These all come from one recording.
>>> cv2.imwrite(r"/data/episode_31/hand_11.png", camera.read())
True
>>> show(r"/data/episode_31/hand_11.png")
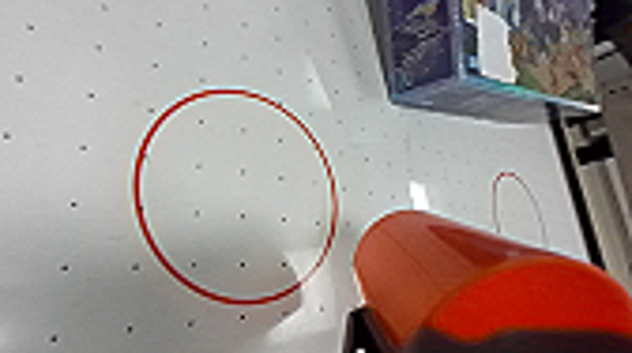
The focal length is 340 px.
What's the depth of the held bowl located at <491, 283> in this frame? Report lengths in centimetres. 9.8
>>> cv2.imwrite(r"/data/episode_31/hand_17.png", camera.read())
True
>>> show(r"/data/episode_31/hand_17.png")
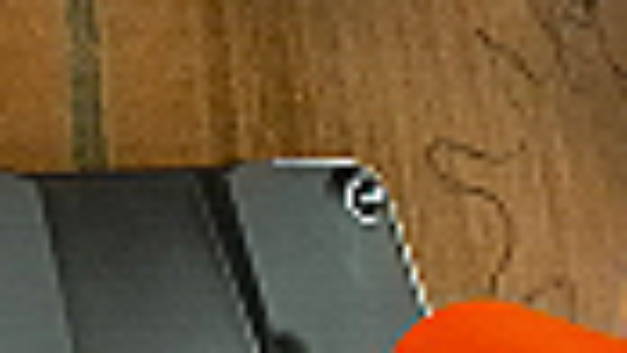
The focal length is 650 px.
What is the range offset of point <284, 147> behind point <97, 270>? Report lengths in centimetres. 51.3
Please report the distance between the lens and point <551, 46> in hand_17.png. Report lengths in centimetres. 177.1
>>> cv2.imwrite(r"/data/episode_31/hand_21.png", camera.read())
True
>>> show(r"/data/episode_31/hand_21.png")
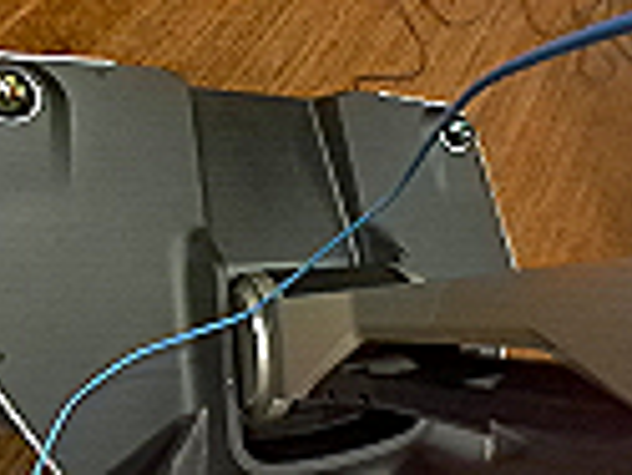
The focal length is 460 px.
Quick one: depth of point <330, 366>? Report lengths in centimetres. 31.9
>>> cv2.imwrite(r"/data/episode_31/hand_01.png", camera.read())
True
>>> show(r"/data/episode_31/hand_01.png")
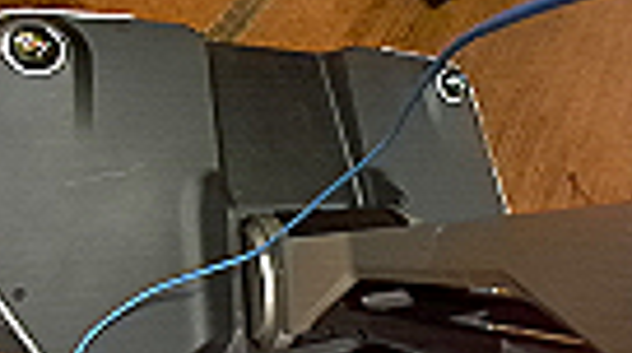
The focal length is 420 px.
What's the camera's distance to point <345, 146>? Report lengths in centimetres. 57.2
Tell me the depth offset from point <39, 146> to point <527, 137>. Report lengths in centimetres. 76.4
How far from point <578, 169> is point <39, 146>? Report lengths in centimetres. 130.4
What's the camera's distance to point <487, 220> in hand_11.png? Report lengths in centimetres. 32.8
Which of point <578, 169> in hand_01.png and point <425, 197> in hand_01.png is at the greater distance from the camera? point <578, 169> in hand_01.png
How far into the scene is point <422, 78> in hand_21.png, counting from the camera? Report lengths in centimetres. 106.0
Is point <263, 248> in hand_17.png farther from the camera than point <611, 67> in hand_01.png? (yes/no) No
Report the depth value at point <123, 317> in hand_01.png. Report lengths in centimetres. 37.0
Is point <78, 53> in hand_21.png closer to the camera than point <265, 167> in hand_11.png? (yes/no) No
